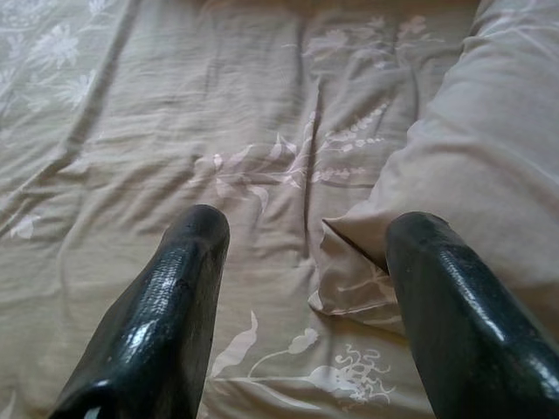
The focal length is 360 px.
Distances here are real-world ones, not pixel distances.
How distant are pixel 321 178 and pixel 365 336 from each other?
0.176 metres

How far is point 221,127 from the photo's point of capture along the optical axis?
0.445 meters

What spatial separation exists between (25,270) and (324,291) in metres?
0.322

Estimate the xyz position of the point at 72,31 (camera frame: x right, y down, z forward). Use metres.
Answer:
(-0.324, -0.278, 0.542)

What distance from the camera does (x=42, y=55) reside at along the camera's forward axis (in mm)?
523

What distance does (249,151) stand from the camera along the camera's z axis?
1.400 feet

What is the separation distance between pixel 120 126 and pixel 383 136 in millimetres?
337

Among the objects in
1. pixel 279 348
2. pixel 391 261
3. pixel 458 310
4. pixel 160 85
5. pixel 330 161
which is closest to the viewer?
pixel 458 310

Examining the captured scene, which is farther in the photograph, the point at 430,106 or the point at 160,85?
the point at 160,85

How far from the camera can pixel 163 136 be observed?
44.4 centimetres

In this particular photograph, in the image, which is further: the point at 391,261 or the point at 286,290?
the point at 286,290

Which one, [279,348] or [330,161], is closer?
[279,348]

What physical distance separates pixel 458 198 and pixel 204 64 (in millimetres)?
388

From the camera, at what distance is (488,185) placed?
0.271m

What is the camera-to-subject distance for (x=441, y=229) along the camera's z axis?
0.088 meters

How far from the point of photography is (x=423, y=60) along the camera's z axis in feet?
1.576

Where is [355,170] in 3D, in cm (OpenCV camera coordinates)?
(8.5, -4.6, 40.8)

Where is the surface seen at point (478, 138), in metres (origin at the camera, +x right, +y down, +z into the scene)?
(0.164, -0.060, 0.290)

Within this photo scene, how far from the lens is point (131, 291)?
6.4 centimetres

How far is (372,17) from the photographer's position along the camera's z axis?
51.7 cm

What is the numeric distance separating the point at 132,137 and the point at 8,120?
18.1cm

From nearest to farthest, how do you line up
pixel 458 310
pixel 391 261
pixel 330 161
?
pixel 458 310, pixel 391 261, pixel 330 161

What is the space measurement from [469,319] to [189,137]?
0.422 metres
